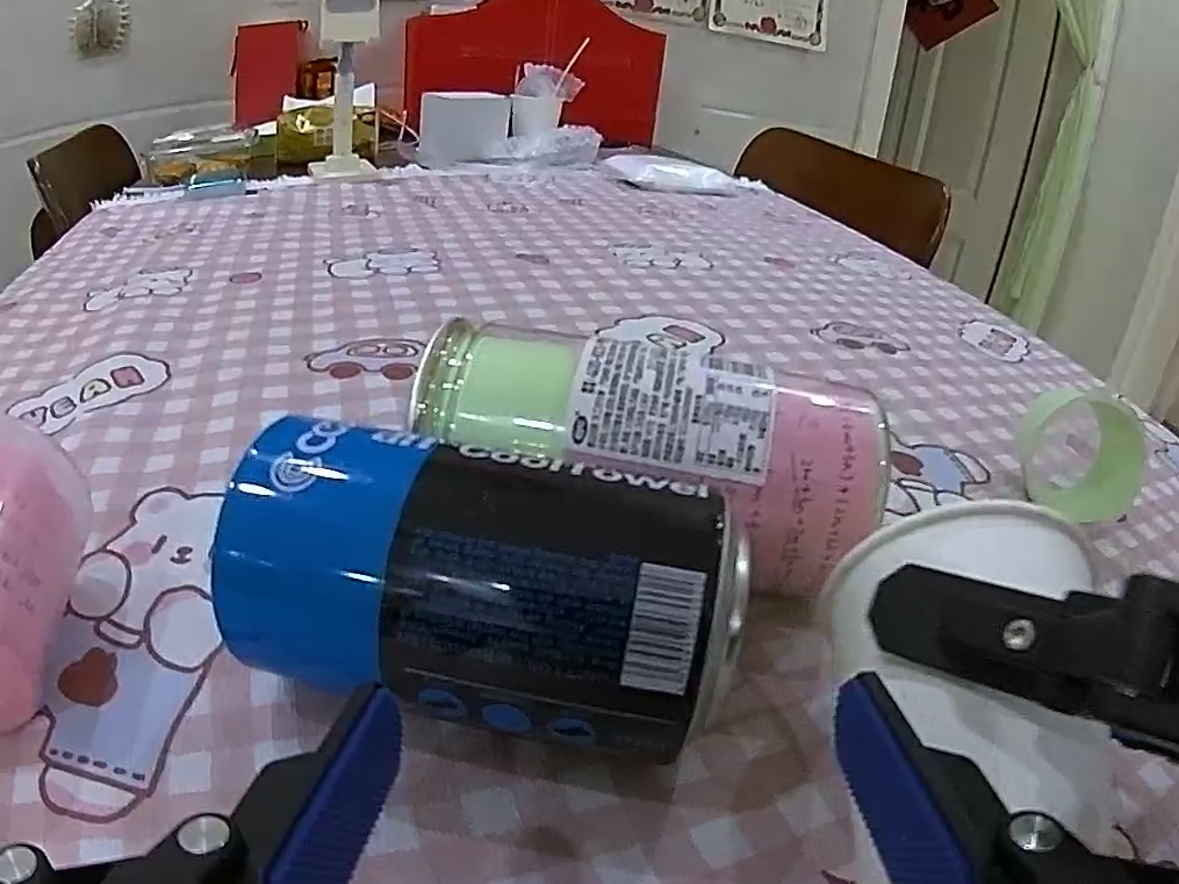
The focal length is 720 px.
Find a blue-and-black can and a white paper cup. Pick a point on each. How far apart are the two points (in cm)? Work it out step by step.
Blue-and-black can: pixel (527, 597), depth ≈ 13.4 cm
White paper cup: pixel (1044, 760), depth ≈ 11.1 cm
Gap in the image plane ≈ 10.2 cm
Depth gap = 13.4 − 11.1 = 2.3 cm
Distance = √(gap in the image plane² + depth gap²) = √(10.2² + 2.3²) = 10.5 cm
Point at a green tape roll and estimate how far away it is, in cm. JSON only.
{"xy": [1102, 493], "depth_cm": 29.0}
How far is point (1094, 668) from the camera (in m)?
0.09
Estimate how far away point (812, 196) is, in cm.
95.4
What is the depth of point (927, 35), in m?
1.84
